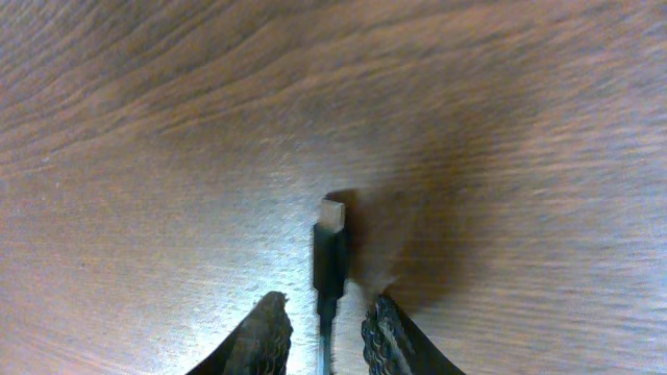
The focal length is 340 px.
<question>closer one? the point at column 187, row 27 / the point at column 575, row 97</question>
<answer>The point at column 575, row 97</answer>
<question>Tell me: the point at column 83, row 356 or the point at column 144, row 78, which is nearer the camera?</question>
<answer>The point at column 144, row 78</answer>
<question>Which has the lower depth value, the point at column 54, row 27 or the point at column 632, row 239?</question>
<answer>The point at column 632, row 239</answer>
